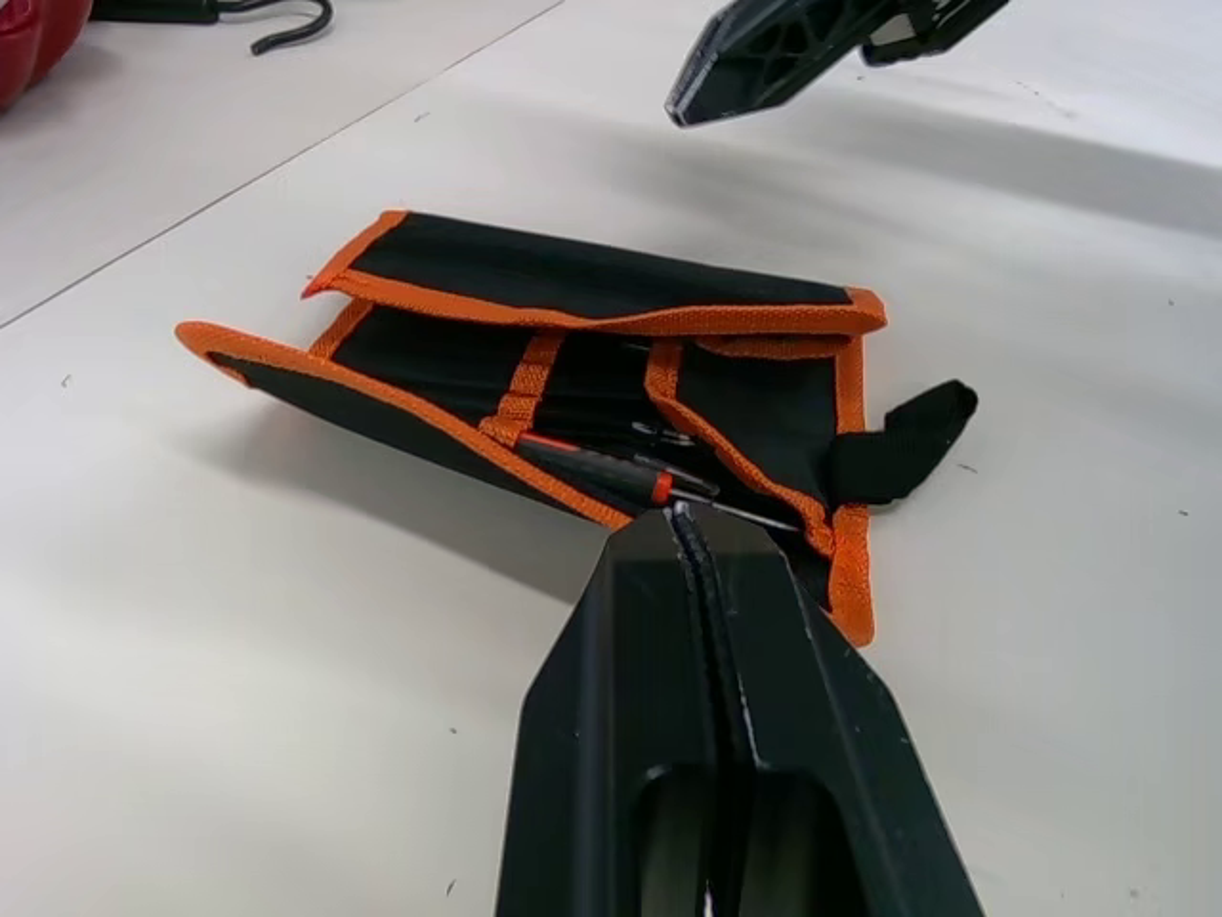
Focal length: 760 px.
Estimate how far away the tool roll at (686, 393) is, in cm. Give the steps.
True size ≈ 18.0 cm
Opposite edges: (344, 248), (912, 489)
Apparent size = √((912 − 344)² + (489 − 248)²) = 617 px
Depth = focal length × true size ÷ apparent size = 760 × 18.0 ÷ 617 = 22.2 cm
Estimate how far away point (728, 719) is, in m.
0.059
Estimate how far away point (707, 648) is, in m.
0.066
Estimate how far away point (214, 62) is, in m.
0.368
